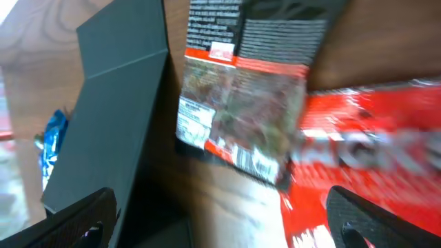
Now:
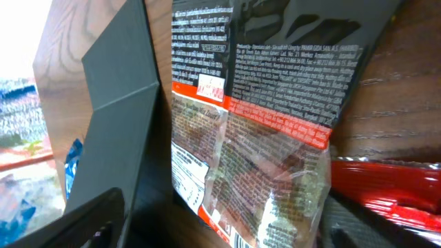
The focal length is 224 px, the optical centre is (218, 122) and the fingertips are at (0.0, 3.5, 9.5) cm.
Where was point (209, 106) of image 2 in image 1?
[219, 65]
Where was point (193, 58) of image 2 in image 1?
[207, 29]
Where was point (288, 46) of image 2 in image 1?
[283, 21]
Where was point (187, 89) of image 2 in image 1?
[200, 53]
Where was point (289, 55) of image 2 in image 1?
[283, 26]
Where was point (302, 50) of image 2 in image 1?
[291, 23]
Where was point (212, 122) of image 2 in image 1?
[221, 76]
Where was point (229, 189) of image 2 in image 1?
[233, 121]
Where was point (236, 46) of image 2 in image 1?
[246, 21]
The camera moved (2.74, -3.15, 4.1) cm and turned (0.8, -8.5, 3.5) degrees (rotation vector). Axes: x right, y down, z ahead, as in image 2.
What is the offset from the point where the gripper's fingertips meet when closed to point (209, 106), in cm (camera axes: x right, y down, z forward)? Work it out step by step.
Match in image 1: (219, 65)
Lens distortion: small
With the camera's turn undone = (219, 65) rotated by (-0.8, 8.5, -3.5) degrees = (249, 67)
Parallax in x = 249 − 209 = 40 px
Pixels from centre = 249 − 218 = 31 px
Depth = (focal length × move right − pixels from centre × move ahead) ÷ parallax = (224 × 2.74 − 31 × 4.1) ÷ 40 = (613.76 − 127.1) ÷ 40 = 486.66 ÷ 40 = 12.2 cm
Right of the camera = (x − centre x) × depth ÷ focal length = (209 − 218) × 12.2 ÷ 224 = -0.5 cm
Down from the camera = (y − centre y) × depth ÷ focal length = (106 − 122) × 12.2 ÷ 224 = -0.9 cm
Offset = (right, down, depth) − fingertips = (-0.5, -0.9, 12.2) − (0.0, 3.5, 9.5) = (-0.5, -4.4, 2.7) cm
Is that point where the fingertips would close? no
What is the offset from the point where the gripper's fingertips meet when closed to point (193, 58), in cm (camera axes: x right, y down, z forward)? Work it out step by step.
Match in image 1: (207, 29)
Lens distortion: small
With the camera's turn undone = (207, 29) rotated by (-0.8, 8.5, -3.5) degrees = (235, 32)
Parallax in x = 235 − 193 = 42 px
Pixels from centre = 235 − 218 = 17 px
Depth = (focal length × move right − pixels from centre × move ahead) ÷ parallax = (224 × 2.74 − 17 × 4.1) ÷ 42 = (613.76 − 69.7) ÷ 42 = 544.06 ÷ 42 = 13.0 cm
Right of the camera = (x − centre x) × depth ÷ focal length = (193 − 218) × 13.0 ÷ 224 = -1.5 cm
Down from the camera = (y − centre y) × depth ÷ focal length = (58 − 122) × 13.0 ÷ 224 = -3.7 cm
Offset = (right, down, depth) − fingertips = (-1.5, -3.7, 13.0) − (0.0, 3.5, 9.5) = (-1.5, -7.2, 3.5) cm
Is that point where the fingertips would close? no
